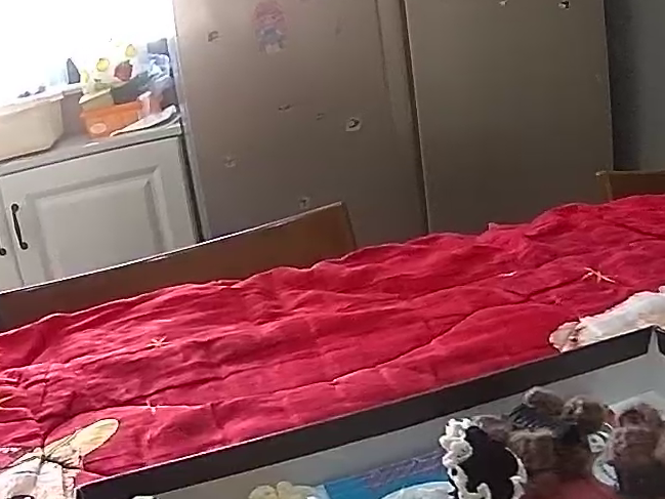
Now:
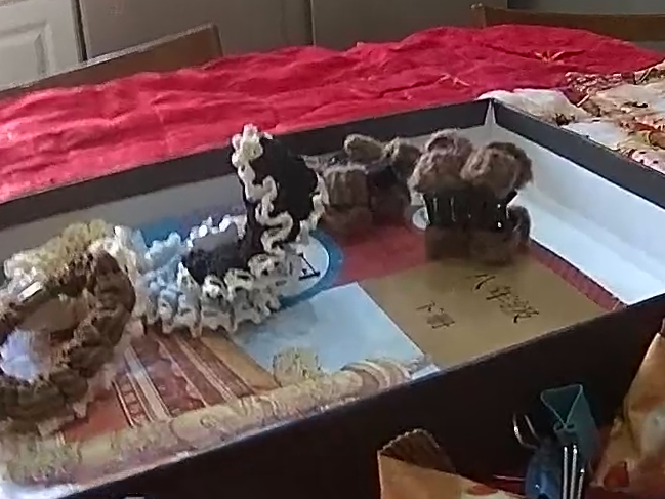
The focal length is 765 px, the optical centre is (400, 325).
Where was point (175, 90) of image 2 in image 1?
[319, 290]
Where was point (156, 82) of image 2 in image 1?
[297, 279]
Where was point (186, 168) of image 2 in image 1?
[366, 422]
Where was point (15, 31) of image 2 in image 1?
[124, 176]
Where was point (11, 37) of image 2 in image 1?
[120, 182]
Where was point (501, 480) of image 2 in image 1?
out of view
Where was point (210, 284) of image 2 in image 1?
out of view
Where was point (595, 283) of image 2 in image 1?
out of view
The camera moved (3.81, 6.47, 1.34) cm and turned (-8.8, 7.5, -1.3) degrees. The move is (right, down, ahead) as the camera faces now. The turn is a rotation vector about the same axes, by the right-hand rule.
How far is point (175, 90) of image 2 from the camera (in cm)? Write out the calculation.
Same point in image 1: (319, 290)
Lens distortion: too large to triangulate
Depth ≈ 57.5 cm
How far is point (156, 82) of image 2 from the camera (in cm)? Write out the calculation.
Same point in image 1: (297, 279)
Lens distortion: too large to triangulate
Depth ≈ 59.0 cm
